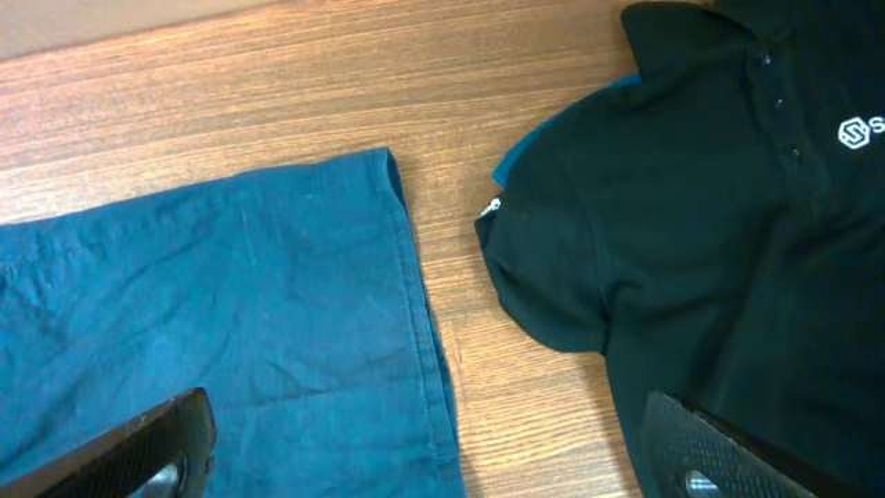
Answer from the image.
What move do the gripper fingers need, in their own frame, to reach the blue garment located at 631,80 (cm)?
14.5 centimetres right, 4.6 centimetres up and 29.0 centimetres forward.
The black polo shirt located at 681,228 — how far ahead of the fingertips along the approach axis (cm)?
21.2 centimetres.
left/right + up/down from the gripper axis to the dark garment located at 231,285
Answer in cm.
You'd move 14.7 centimetres left and 8.4 centimetres down.
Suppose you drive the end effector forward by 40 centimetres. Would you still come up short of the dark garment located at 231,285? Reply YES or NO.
NO
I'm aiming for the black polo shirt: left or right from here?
Right, as far as I can tell.
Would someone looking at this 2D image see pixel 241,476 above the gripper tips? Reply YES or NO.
NO.
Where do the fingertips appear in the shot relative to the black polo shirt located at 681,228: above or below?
The fingertips appear below the black polo shirt located at 681,228 in the shot.
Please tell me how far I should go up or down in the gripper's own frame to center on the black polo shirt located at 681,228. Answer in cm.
It's 4.4 centimetres down in the gripper's frame.
